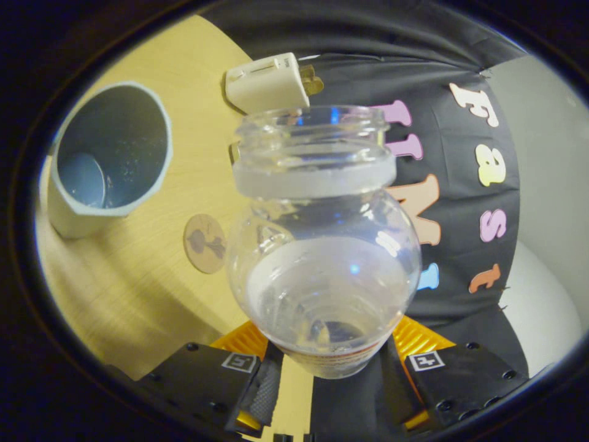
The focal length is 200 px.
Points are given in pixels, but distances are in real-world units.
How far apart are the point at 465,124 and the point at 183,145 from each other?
1.175 metres

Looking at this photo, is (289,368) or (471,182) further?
(471,182)

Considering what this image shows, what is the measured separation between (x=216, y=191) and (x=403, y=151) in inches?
30.11

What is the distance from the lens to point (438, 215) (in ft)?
2.396

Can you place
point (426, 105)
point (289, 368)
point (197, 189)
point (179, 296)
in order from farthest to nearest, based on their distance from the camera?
point (426, 105), point (289, 368), point (197, 189), point (179, 296)

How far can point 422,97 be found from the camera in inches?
25.46

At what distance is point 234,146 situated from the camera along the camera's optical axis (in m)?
0.365

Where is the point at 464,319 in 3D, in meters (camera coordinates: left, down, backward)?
(-0.954, 0.671, -0.712)

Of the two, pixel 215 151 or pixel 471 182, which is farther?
pixel 471 182

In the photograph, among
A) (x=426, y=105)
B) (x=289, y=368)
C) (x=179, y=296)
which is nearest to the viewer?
(x=179, y=296)

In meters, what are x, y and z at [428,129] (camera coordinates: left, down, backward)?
(-0.580, -0.497, -0.678)

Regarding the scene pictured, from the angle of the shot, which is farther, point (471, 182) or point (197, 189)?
point (471, 182)

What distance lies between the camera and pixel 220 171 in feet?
1.058

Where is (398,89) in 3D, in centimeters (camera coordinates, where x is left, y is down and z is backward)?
(-44.1, -73.7, -66.0)

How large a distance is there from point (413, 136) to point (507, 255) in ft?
3.303

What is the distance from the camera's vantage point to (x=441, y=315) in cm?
75.5

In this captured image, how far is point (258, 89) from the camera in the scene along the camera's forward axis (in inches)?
12.27

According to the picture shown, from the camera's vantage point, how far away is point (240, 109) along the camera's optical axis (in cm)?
38.5

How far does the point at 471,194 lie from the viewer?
69.0 cm

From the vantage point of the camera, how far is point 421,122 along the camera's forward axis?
677mm

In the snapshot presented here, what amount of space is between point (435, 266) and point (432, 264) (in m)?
0.018

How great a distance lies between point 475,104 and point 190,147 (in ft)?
4.424

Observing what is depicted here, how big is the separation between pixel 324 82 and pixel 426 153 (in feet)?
1.968
